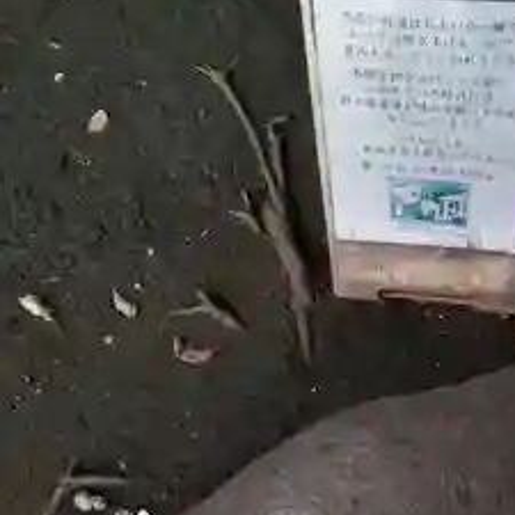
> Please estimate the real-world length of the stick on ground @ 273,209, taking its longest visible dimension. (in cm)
I'd say 38.1 cm.
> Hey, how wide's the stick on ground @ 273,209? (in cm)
Approximately 3.4 cm.
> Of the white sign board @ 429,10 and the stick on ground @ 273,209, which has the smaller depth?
I'd say the white sign board.
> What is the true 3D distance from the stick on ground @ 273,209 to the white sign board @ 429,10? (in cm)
Somewhere around 58.1 cm.
